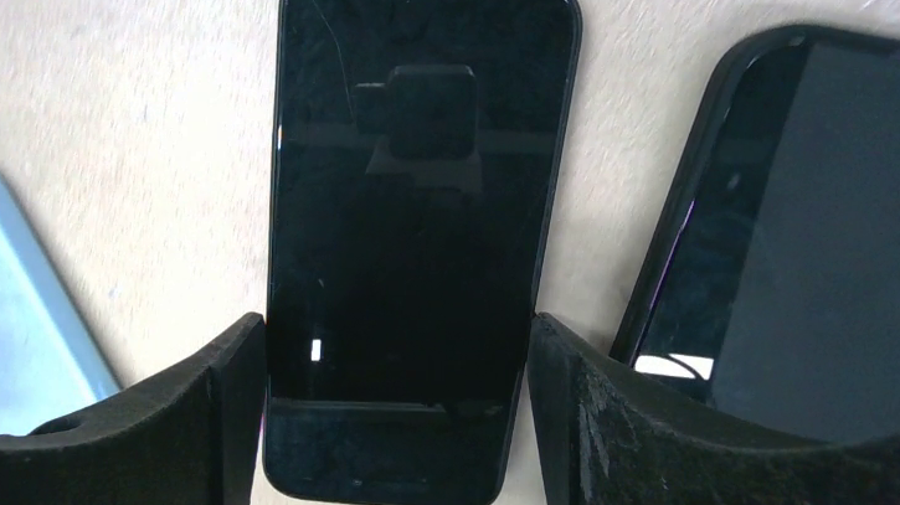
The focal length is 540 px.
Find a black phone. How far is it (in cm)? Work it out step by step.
Pixel: (430, 49)
Opposite edges: (270, 222), (543, 247)
Size in the image = √((543 − 270)² + (247 − 222)²) = 274 px
Real size ≈ 7.2 cm
Depth = focal length × real size ÷ size in the image = 540 × 7.2 ÷ 274 = 14.2 cm
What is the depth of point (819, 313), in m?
0.13
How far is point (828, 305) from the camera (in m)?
0.13
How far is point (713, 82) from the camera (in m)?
0.12
